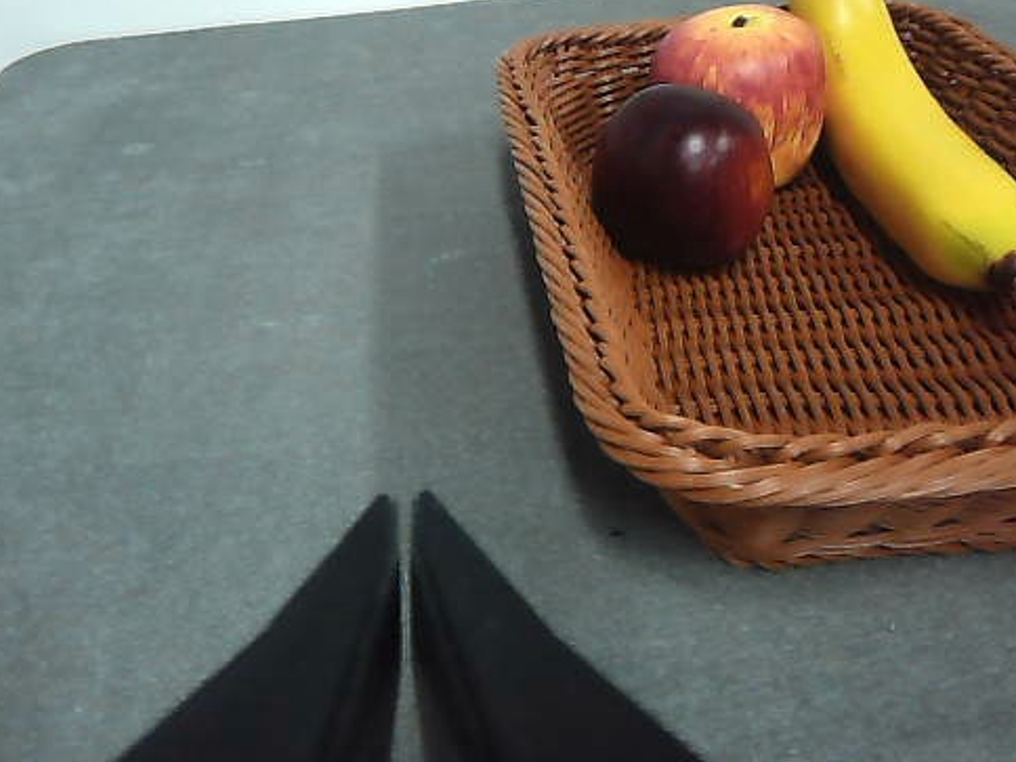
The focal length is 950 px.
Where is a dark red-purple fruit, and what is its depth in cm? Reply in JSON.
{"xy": [681, 171], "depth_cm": 32.6}
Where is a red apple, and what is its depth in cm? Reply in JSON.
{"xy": [756, 55], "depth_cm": 35.9}
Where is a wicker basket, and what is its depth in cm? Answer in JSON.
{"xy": [826, 406], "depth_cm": 28.8}
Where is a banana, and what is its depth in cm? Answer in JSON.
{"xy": [939, 196], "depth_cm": 31.8}
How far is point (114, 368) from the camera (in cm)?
35.9
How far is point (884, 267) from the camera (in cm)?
34.5
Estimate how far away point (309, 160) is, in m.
0.499
